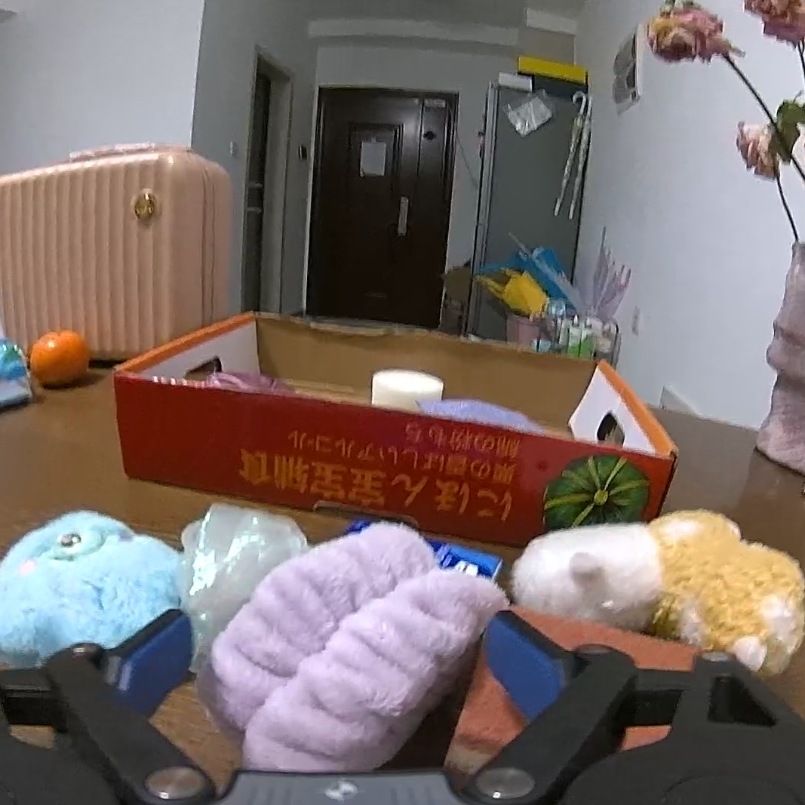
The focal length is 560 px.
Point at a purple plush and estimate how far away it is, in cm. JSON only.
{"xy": [355, 634], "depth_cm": 12.4}
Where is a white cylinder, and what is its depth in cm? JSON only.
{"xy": [393, 389], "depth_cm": 45.5}
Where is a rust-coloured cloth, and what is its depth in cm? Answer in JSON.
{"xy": [490, 720], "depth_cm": 14.4}
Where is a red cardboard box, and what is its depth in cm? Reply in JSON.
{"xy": [318, 447], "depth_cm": 30.3}
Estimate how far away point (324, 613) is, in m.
0.131
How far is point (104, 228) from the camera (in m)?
0.505
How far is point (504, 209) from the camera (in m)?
2.638
